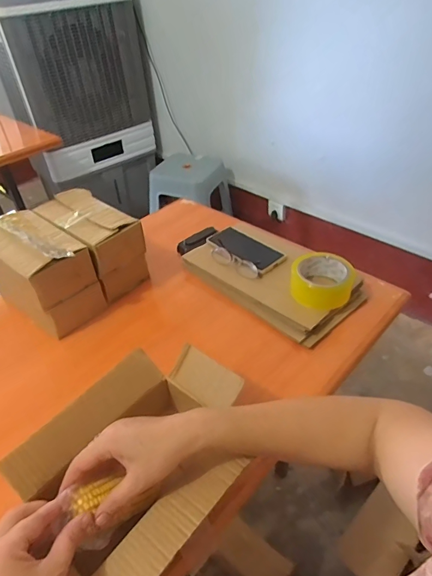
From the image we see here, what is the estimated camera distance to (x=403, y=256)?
169.2 cm

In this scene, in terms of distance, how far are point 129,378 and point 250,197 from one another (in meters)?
1.726

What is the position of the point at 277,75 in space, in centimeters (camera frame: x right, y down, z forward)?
(26.2, -89.9, 169.2)

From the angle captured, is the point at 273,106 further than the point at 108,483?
Yes

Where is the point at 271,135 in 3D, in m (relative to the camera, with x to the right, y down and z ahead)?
(0.262, -0.715, 1.875)

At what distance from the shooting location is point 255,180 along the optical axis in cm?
212.4

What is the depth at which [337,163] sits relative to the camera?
1.690 m

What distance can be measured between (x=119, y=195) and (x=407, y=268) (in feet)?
5.151

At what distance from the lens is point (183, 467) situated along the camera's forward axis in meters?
0.512

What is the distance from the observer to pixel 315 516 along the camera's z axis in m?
1.119

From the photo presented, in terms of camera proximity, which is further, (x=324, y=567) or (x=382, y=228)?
(x=382, y=228)

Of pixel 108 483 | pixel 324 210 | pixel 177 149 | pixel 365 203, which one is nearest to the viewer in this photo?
pixel 108 483

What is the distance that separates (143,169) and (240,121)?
0.676 meters

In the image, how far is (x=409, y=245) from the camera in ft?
5.429

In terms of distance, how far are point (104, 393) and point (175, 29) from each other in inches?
77.83

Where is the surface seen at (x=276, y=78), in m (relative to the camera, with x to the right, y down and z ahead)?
(0.259, -0.894, 1.704)

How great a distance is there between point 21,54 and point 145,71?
2.131ft

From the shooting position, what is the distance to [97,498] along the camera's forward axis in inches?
16.15

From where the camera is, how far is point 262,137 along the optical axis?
1.934 meters

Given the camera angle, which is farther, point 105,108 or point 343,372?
point 105,108

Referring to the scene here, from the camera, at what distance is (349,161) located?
5.341 ft

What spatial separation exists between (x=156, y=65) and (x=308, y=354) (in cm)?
197.2

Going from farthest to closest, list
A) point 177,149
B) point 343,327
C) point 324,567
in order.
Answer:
point 177,149
point 324,567
point 343,327
